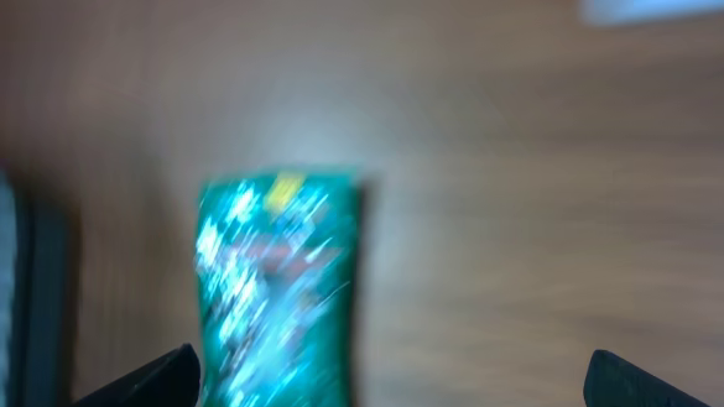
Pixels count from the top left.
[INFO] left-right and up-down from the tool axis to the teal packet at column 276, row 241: left: 8.5 centimeters, down: 6.2 centimeters
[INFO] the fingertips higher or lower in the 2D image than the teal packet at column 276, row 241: lower
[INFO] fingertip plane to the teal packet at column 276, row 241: 18.5 centimeters
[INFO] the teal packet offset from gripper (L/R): left: 8.5 centimeters
